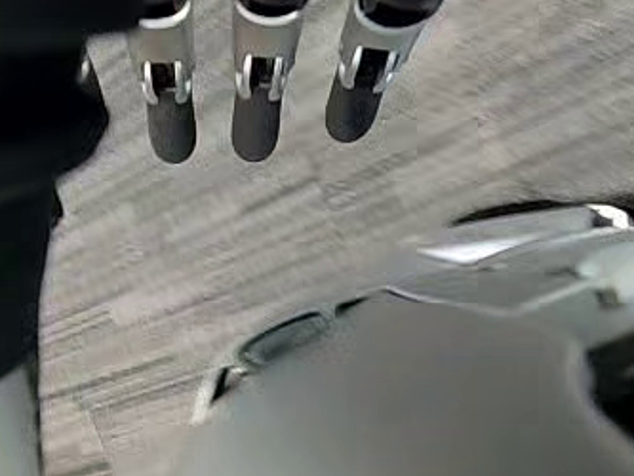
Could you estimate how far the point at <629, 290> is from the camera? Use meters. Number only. 0.145
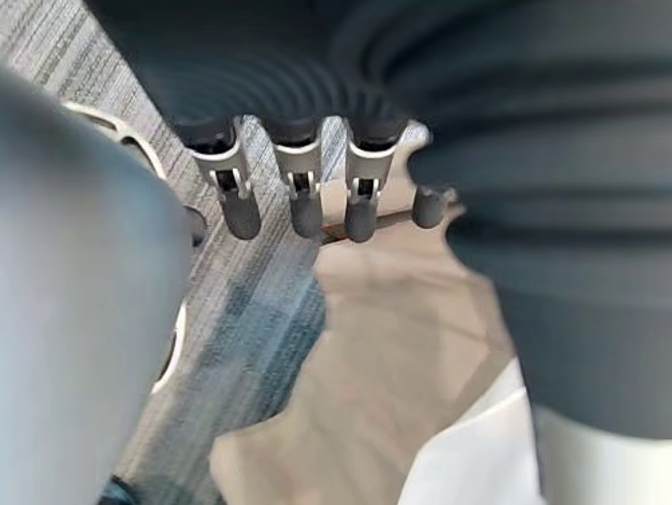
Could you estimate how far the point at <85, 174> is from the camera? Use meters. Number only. 0.121
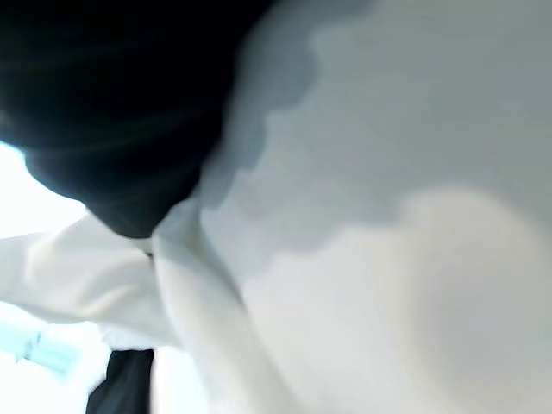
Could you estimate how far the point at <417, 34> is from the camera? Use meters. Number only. 0.083
